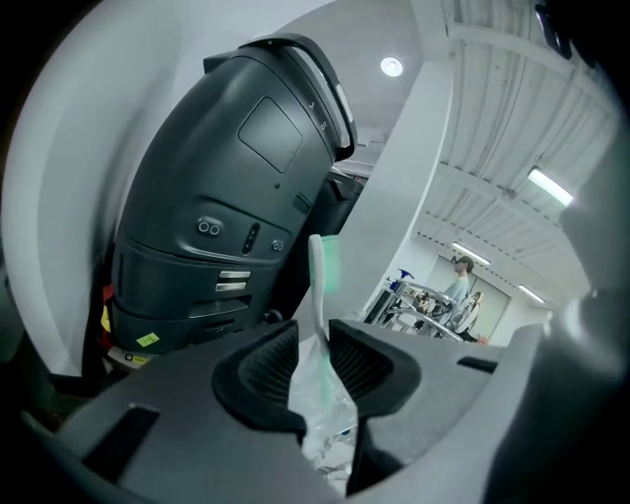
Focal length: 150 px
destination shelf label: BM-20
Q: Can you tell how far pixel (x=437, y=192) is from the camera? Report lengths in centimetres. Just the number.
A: 250.9
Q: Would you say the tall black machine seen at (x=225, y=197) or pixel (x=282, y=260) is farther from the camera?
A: pixel (x=282, y=260)
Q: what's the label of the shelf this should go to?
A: it should go to the shelf labelled BM-20.
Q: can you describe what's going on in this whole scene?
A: a gripper with dark ridged fingers is in the foreground, with a pale strip and some clear plastic between or just behind them. a big dark machine stands on the left by a white wall. off to the right, a person is near some metal equipment under a white ceiling with lights.
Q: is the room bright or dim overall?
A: bright
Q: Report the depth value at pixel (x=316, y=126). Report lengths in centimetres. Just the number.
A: 37.2
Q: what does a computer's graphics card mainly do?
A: renders images for the display
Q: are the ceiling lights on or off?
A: on
